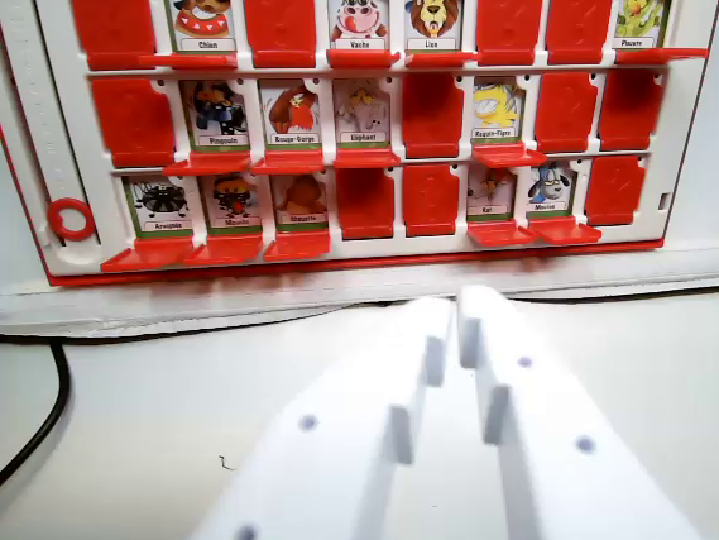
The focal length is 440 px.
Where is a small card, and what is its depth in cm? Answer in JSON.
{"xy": [197, 3], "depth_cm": 17.8}
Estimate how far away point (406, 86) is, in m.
0.197
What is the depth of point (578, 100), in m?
0.208
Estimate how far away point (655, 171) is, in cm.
22.7
